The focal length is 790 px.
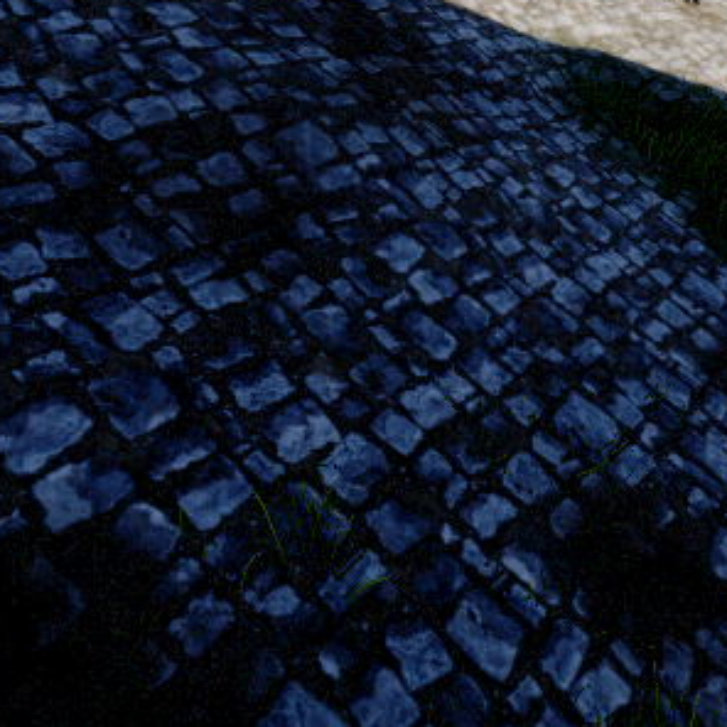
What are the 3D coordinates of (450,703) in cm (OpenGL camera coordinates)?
(36, -137, -366)

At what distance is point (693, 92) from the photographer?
10.4 m

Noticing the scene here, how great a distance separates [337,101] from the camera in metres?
6.19

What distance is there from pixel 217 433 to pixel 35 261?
137cm

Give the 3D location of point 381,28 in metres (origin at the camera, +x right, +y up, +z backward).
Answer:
(0.19, 3.50, -7.68)

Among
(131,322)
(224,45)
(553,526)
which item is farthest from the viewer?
(224,45)

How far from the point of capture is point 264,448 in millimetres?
4084

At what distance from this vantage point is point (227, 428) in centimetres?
406

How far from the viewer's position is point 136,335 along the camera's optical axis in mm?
4202

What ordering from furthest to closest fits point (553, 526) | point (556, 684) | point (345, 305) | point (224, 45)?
point (224, 45) → point (345, 305) → point (553, 526) → point (556, 684)

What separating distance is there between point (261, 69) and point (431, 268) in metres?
2.18

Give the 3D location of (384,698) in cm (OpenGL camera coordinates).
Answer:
(8, -131, -356)

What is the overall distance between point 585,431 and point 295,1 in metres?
4.89

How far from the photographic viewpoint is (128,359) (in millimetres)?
4086

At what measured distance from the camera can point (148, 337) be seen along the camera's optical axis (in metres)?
4.22

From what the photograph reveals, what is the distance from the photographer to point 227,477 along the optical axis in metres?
3.89

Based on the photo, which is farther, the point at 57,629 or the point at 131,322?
the point at 131,322

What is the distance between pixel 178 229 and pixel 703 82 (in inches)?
385

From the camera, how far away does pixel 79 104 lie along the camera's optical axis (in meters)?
5.08

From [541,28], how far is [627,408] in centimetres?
650

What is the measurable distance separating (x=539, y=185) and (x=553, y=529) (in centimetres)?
363

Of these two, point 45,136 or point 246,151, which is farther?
point 246,151
